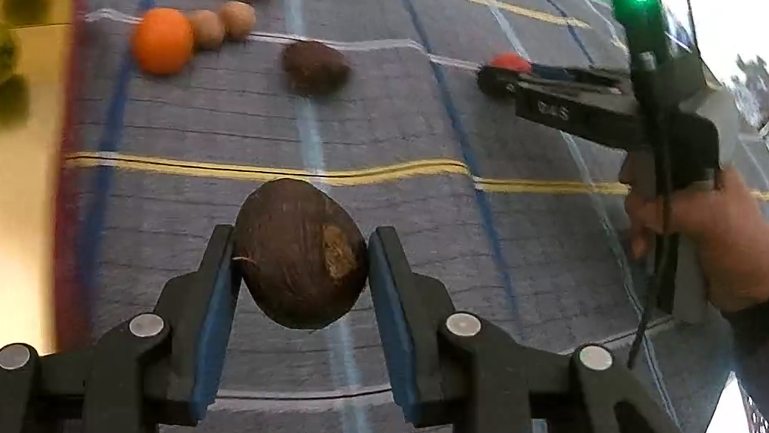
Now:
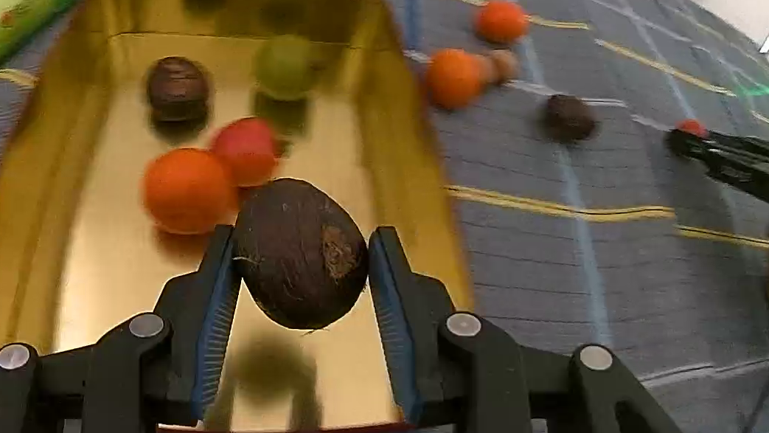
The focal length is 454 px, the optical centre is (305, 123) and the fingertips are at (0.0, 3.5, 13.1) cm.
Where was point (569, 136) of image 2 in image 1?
[312, 87]
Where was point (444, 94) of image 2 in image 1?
[151, 59]
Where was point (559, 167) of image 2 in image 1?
[298, 124]
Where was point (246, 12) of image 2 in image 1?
out of view
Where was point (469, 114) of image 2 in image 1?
[191, 76]
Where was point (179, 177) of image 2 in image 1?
out of view
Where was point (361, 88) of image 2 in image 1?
[61, 65]
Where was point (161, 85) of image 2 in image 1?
out of view
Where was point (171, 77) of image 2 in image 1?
out of view
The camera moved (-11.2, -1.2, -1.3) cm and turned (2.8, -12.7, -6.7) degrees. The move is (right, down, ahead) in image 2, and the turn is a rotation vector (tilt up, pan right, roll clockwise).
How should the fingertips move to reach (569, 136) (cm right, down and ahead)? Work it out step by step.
Same point in image 1: (312, 87)
Lens distortion: too large to triangulate
Depth by eye ≈ 26.3 cm
Right of the camera ≈ 17.5 cm
Down from the camera ≈ 0.8 cm
From the fingertips = (right, down, depth) - fingertips = (17.5, 0.8, 26.3) - (0.0, 3.5, 13.1) = (17.5, -2.7, 13.2) cm
Would the fingertips close on that exact spot? no
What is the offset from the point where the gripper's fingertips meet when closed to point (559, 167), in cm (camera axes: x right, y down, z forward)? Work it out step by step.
Same point in image 1: (298, 124)
Lens distortion: too large to triangulate
Depth by eye ≈ 25.5 cm
Right of the camera ≈ 16.1 cm
Down from the camera ≈ 2.8 cm
From the fingertips = (right, down, depth) - fingertips = (16.1, 2.8, 25.5) - (0.0, 3.5, 13.1) = (16.1, -0.7, 12.4) cm
Would the fingertips close on that exact spot? no
